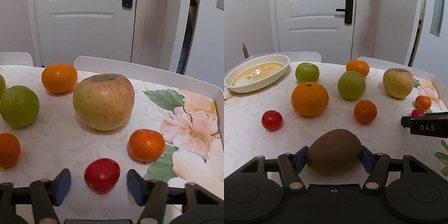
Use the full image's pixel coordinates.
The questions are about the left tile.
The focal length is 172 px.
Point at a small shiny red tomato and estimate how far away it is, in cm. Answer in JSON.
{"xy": [101, 175], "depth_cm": 14.2}
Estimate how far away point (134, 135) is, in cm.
17.3
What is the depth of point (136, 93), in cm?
27.1
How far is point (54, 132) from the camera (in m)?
0.21
